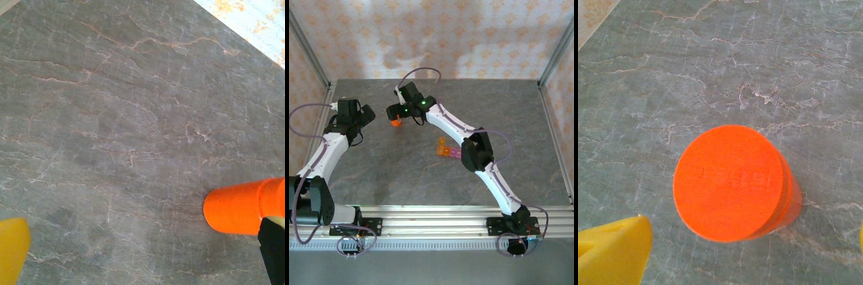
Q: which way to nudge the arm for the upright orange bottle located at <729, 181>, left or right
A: left
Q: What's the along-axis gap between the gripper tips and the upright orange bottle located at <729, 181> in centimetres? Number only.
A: 1.3
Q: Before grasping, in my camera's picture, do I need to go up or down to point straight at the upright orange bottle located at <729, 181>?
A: up
